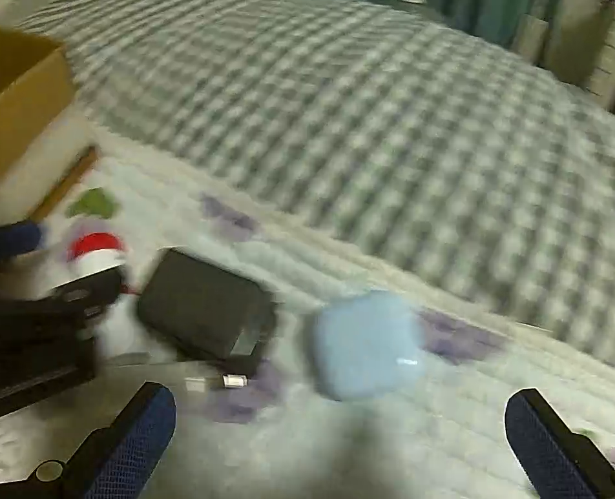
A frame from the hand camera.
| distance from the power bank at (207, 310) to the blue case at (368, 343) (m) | 0.07 |
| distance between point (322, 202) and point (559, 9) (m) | 1.90 |
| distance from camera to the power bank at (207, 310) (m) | 0.18 |
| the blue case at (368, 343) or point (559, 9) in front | blue case at (368, 343) |
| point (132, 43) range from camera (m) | 0.34 |
